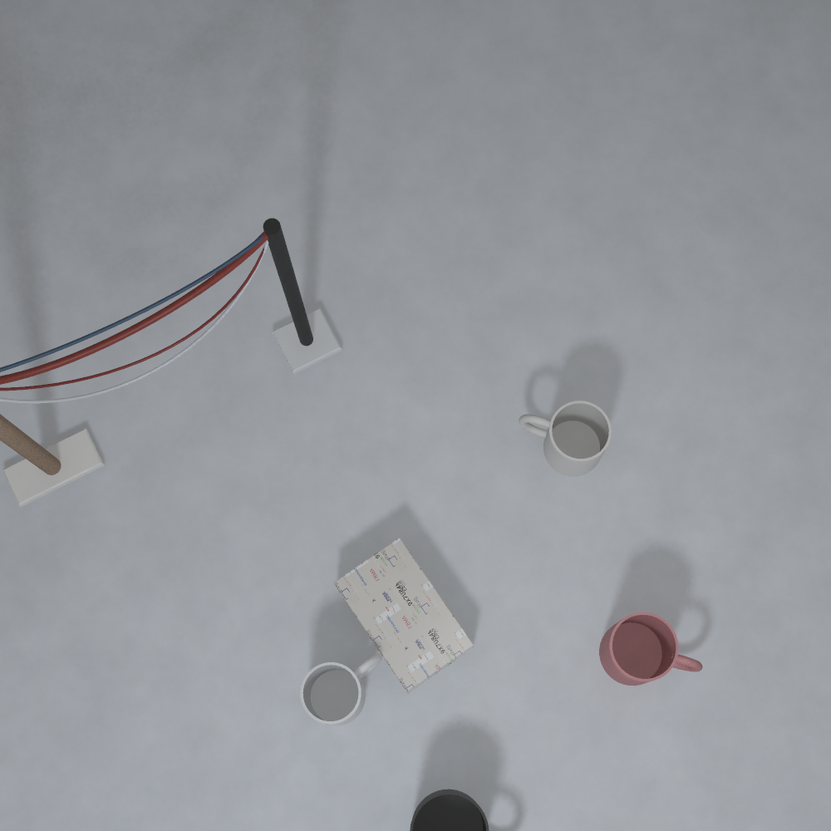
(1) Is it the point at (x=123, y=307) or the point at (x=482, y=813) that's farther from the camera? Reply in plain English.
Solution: Of the point at (x=123, y=307) and the point at (x=482, y=813), the one farther from the camera is the point at (x=123, y=307).
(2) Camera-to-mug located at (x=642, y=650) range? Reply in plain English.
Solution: The range from the camera to the mug located at (x=642, y=650) is 174 cm.
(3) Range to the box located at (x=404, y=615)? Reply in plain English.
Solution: From where the picture was taken, the box located at (x=404, y=615) is about 170 cm away.
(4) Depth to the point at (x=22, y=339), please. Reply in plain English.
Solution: In this image, the depth of the point at (x=22, y=339) is roughly 184 cm.
